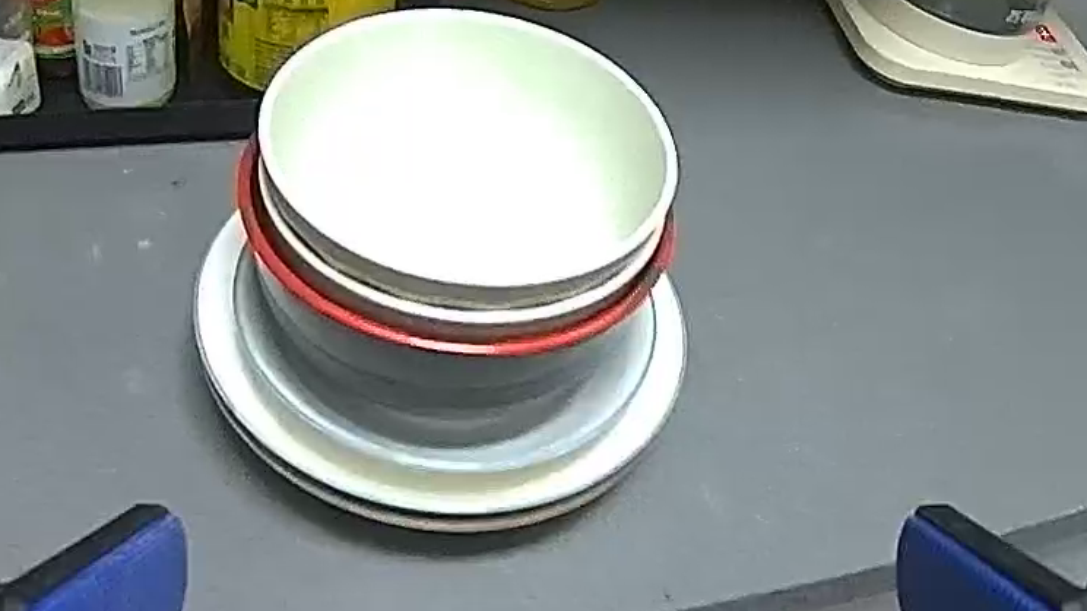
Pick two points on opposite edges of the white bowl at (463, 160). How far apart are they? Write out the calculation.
True size ~ 15.2 cm
Edges: (260, 157), (675, 157)
Size in the image = 675 - 260 = 415 px
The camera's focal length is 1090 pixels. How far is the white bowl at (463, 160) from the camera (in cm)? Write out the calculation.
Distance = focal length * true size / size in the image = 1090 * 15.2 / 415 = 39.9 cm
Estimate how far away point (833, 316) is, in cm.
55.0
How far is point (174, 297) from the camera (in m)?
0.480
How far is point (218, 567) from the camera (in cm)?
38.9
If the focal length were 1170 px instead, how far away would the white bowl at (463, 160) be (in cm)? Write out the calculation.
Distance = focal length * true size / size in the image = 1170 * 15.2 / 415 = 42.9 cm
